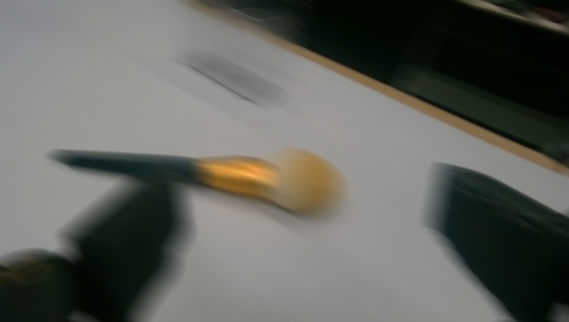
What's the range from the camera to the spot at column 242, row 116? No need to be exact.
around 12 inches

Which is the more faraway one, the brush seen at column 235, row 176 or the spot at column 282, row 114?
the spot at column 282, row 114

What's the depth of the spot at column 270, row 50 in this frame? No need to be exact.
around 12 inches

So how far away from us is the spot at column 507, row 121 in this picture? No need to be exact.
around 58 inches

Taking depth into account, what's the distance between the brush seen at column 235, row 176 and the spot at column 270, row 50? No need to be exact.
around 6 inches

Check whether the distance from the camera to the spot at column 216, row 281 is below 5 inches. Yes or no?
no

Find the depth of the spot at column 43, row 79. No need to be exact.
around 11 inches

